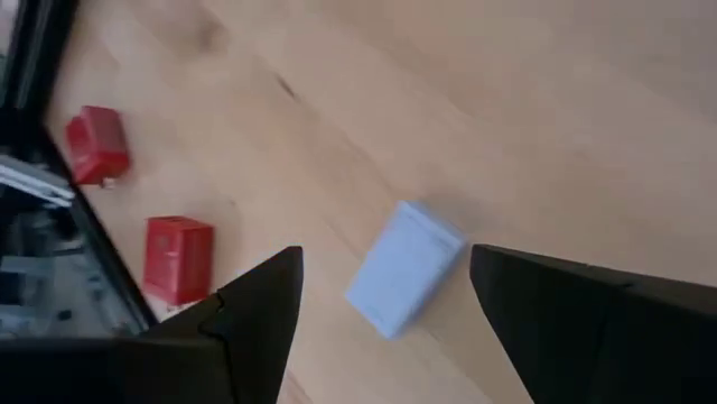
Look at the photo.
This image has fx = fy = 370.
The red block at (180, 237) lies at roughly 9.9 inches from the camera.
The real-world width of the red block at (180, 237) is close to 1.9 inches.
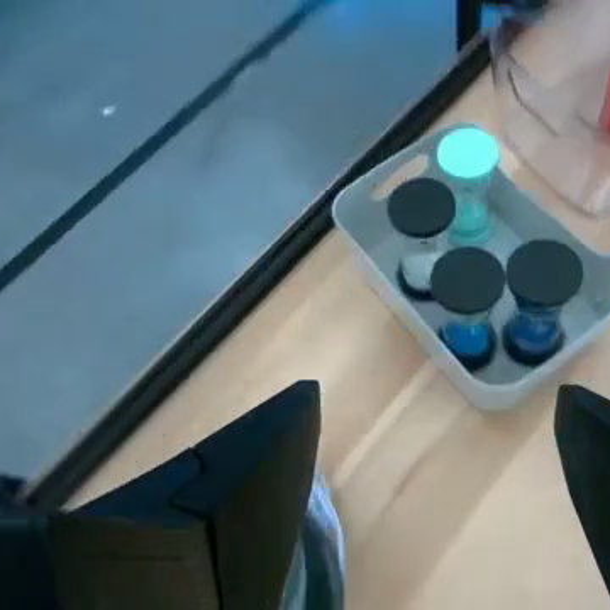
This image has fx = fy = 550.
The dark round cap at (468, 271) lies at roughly 13.5 inches from the camera.
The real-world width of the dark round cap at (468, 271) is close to 1.8 inches.
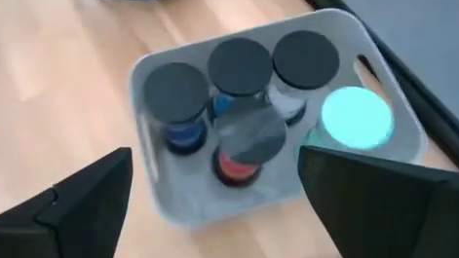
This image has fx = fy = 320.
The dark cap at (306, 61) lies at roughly 8.8 inches from the camera.
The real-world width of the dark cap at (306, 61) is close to 1.8 inches.
